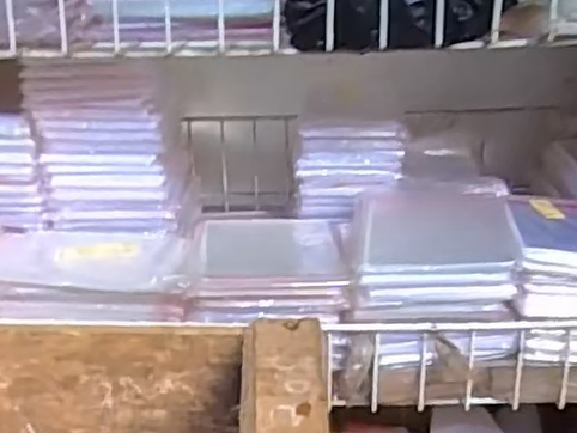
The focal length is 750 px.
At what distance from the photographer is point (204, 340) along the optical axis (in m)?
0.557

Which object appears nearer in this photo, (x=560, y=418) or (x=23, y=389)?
(x=23, y=389)

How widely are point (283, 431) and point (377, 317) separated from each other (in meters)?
0.193

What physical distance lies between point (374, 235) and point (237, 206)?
12.74 inches

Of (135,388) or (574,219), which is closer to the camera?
(135,388)

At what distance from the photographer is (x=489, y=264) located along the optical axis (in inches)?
22.75

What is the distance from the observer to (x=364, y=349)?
2.025ft

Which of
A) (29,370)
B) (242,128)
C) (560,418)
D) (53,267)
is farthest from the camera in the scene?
(560,418)

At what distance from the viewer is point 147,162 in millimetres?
736

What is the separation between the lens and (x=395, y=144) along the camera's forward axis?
0.729 metres

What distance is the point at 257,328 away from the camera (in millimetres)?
544

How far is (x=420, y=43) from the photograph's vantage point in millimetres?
523

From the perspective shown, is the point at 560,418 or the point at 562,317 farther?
the point at 560,418

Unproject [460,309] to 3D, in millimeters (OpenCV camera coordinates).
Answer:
(134, 72, 598)

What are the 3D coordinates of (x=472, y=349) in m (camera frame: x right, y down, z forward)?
(0.147, 0.106, 0.612)

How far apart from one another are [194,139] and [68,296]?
0.318 m

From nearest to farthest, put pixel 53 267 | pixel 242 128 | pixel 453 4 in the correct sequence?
1. pixel 453 4
2. pixel 53 267
3. pixel 242 128

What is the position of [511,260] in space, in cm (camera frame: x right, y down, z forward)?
(16.9, 3.3, 57.8)

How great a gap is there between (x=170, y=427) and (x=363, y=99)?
452 millimetres

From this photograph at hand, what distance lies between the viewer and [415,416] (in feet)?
3.374

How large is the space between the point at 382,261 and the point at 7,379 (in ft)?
0.992

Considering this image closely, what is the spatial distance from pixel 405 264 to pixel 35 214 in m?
0.382

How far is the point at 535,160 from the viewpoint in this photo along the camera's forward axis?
2.848ft
